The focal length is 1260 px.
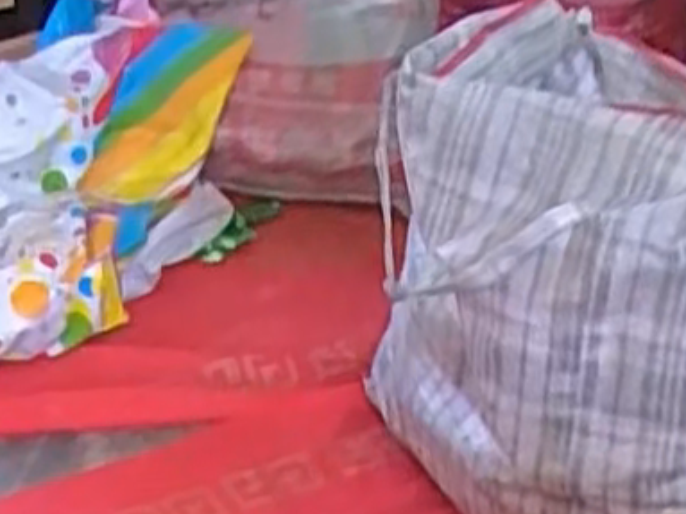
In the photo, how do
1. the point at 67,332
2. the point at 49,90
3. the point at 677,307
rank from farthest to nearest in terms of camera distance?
the point at 49,90 → the point at 67,332 → the point at 677,307

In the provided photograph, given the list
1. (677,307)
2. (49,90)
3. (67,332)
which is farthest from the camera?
(49,90)

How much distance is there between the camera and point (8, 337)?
1350 millimetres

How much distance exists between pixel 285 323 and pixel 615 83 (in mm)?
475

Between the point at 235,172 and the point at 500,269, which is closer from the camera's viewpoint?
the point at 500,269

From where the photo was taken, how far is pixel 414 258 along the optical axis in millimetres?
1151

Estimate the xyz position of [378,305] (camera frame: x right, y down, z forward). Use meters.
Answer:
(0.040, 0.056, 1.443)

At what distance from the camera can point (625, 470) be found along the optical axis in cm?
94.9

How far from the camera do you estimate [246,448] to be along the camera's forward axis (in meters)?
1.311

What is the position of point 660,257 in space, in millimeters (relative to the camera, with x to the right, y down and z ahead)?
(213, 0, 872)

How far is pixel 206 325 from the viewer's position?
148.4cm

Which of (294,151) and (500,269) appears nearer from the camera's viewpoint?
(500,269)

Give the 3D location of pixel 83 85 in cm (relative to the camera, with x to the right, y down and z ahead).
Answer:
(-35.6, -23.6, 170.6)

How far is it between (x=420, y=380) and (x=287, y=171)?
670 mm

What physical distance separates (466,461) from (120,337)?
21.37 inches

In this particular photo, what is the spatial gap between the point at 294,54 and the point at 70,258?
2.087 ft

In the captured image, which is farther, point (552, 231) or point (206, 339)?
point (206, 339)

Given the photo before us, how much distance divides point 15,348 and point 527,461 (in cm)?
63.4

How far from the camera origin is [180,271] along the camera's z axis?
160.0cm

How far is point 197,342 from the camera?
1465mm

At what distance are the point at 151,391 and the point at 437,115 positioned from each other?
526mm

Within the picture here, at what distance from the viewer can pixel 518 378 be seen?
949 millimetres

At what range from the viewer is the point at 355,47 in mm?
1859
